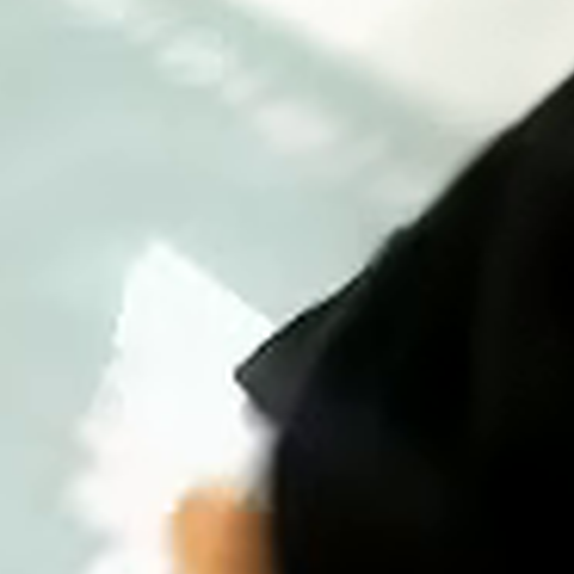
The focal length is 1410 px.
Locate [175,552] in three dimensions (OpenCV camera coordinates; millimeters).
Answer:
(-30, 71, 374)

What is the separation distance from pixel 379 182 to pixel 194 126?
0.200 ft

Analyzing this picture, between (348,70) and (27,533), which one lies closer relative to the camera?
(348,70)

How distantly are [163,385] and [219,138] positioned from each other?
2.73 inches

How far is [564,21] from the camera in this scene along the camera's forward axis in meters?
0.261

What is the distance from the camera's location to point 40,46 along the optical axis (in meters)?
0.383

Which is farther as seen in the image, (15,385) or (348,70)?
(15,385)

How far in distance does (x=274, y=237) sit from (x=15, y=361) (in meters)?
0.124

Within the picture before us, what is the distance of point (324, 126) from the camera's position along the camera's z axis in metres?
0.310

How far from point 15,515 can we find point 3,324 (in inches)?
2.42

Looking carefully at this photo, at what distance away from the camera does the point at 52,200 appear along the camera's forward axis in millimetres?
390

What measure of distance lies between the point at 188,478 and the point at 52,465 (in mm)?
64

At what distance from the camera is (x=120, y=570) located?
39.5 centimetres

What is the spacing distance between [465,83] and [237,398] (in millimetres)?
105

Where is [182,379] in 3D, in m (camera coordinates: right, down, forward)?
(-0.027, 0.024, 0.360)

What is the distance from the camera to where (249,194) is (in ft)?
1.084

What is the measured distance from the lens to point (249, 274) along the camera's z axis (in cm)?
33.4

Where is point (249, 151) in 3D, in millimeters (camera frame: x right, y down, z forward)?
(-9, -31, 328)

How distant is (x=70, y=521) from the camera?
0.410 metres

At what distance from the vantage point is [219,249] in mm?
341
